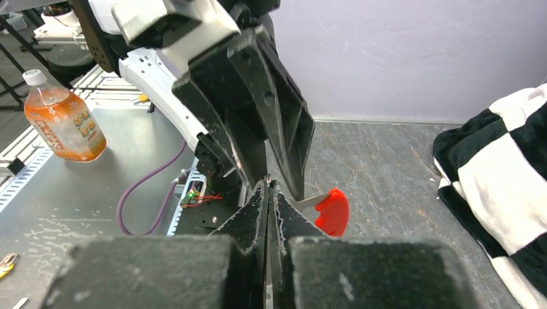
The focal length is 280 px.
Question: depth of the orange bottle at (57, 114)
a) 30 cm
b) 17 cm
c) 52 cm
Answer: c)

Question: Before the grasp: does the orange bottle at (57, 114) fit within a 24 cm grip aperture?
a) No
b) Yes
Answer: b)

